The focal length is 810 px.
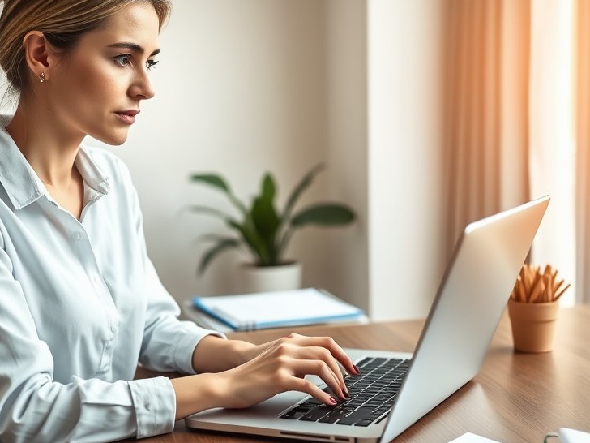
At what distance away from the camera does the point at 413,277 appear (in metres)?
3.28

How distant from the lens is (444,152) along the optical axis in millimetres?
3261

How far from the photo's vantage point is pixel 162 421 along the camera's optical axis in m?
0.95

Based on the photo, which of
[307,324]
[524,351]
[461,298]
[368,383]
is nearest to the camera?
[461,298]

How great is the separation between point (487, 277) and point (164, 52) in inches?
110

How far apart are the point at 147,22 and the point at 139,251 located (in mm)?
374

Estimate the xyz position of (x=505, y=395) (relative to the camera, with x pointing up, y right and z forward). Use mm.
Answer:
(-231, 279, 1076)

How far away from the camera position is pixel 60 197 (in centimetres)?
126

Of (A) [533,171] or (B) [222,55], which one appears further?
(B) [222,55]

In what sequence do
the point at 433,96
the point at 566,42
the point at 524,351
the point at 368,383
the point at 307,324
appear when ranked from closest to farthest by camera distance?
the point at 368,383
the point at 524,351
the point at 307,324
the point at 566,42
the point at 433,96

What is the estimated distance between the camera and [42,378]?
0.96 meters

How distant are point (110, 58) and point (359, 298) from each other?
2.34 metres

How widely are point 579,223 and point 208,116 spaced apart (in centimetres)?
174

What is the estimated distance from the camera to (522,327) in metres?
1.28

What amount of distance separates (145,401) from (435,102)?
8.20 feet

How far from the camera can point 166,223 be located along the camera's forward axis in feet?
11.9

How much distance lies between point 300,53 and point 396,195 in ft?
2.96

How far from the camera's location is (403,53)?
3171 millimetres

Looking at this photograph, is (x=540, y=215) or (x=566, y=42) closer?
(x=540, y=215)

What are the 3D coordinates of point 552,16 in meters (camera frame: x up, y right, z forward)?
(0.65, 0.81, 2.61)

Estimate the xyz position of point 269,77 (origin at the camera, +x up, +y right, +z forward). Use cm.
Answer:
(65, -12, 369)

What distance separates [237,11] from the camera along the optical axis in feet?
11.9
